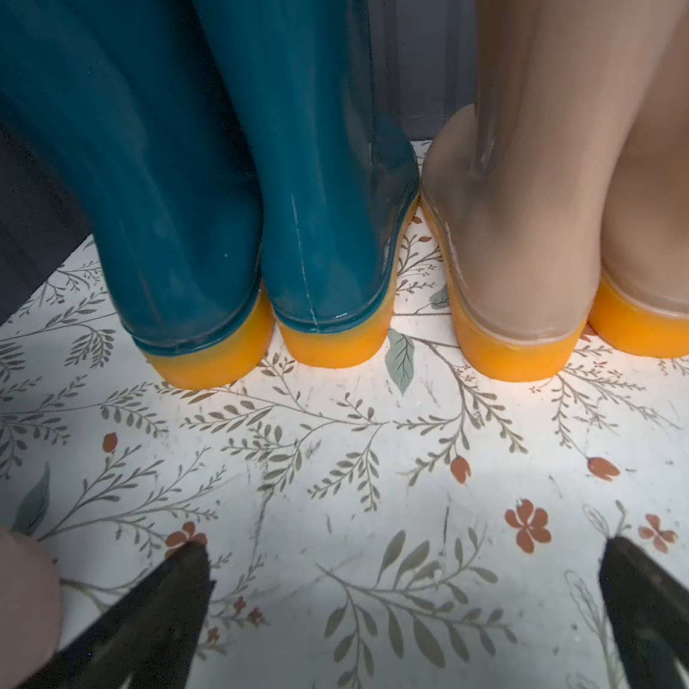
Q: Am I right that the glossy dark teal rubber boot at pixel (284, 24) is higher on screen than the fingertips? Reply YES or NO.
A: YES.
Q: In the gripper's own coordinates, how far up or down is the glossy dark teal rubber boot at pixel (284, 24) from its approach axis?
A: Up 107mm.
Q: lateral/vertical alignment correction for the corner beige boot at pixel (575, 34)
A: Right 40mm / up 103mm.
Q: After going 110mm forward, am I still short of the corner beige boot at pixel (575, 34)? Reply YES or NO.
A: NO.
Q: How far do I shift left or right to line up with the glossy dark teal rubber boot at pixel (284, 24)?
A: Left 30mm.
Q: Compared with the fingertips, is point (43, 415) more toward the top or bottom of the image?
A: Top.
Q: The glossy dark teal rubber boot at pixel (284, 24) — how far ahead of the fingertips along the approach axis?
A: 61mm.
